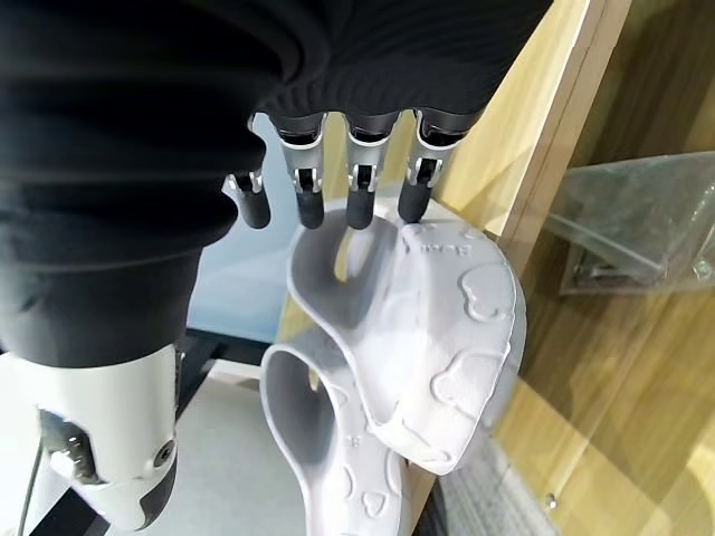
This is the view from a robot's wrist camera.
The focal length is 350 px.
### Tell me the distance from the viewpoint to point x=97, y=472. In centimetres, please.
7 centimetres

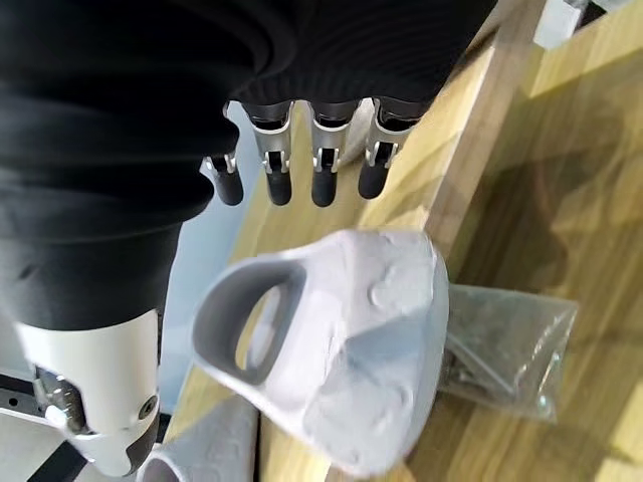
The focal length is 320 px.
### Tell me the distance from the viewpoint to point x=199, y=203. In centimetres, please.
7 centimetres

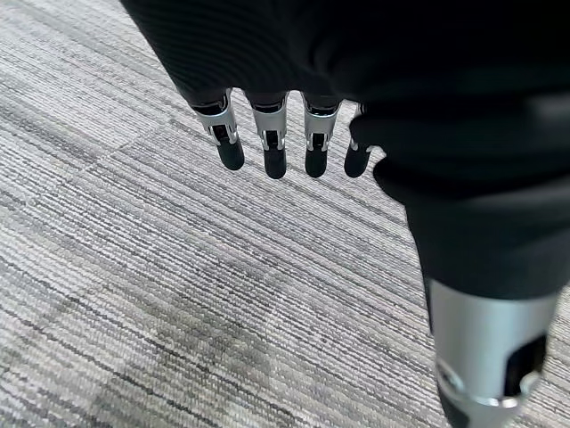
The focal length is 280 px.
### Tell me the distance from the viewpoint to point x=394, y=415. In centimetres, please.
23 centimetres

